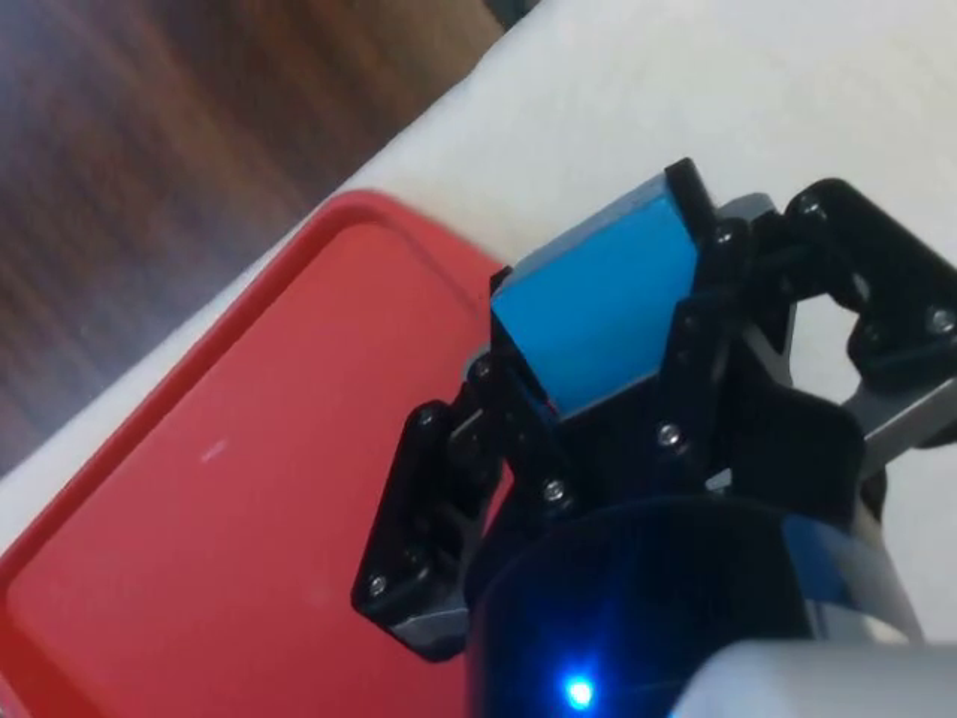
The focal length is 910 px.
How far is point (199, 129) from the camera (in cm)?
43.1
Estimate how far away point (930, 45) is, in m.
0.317
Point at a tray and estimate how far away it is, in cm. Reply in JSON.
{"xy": [256, 524], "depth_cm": 44.1}
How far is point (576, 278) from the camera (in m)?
0.198
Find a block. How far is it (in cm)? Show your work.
Location: (598, 307)
Opposite edges: (524, 357), (697, 248)
Span in the image = √((697 - 524)² + (357 - 248)²) = 204 px
True span ≈ 4.4 cm
Depth = focal length × true span / span in the image = 910 × 4.4 / 204 = 19.6 cm
